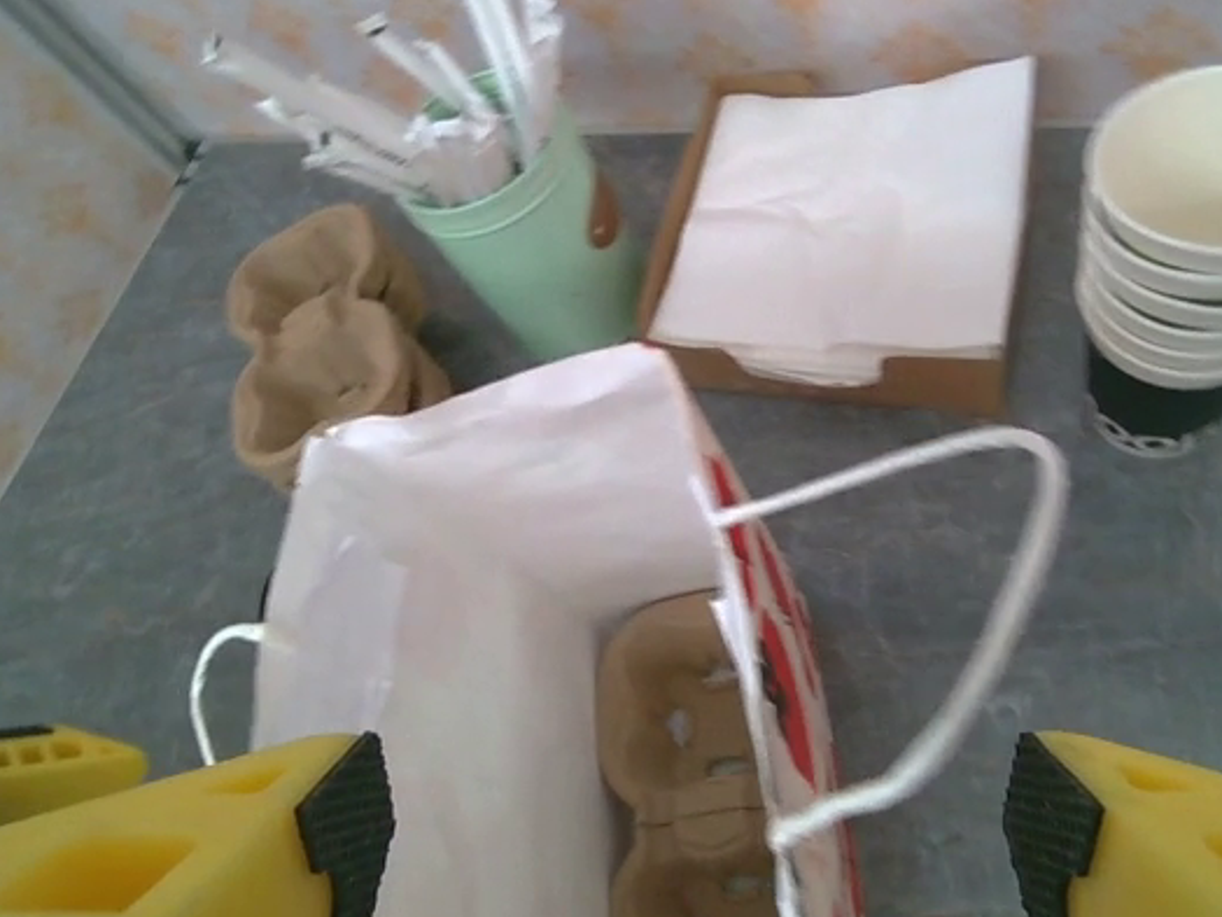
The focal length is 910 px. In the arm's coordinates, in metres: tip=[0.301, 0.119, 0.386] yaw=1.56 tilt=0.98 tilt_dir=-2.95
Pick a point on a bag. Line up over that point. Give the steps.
Bag: at (474, 537)
Spot straight below the gripper: (932, 893)
Error right in the picture ≈ -0.144 m
Error up in the picture ≈ 0.117 m
Picture right, in the arm's axes = (cos(yaw), sin(yaw)) = (cos(1.56), sin(1.56)) = (0.011, 1.000)
Picture up, in the arm's axes = (-sin(yaw), cos(yaw)) = (-1.000, 0.011)
Move = error right * picture right + error up * picture up = -0.144 * (0.011, 1.000) + 0.117 * (-1.000, 0.011) = (-0.119, -0.143) m
New position = tip + move = (0.301, 0.119) + (-0.119, -0.143) = (0.182, -0.024) m
Length of the move = sqrt((-0.119)^2 + (-0.143)^2) = 0.186 m
Lined up before moving (within 0.02 m)? 0.186 >= 0.02, so no
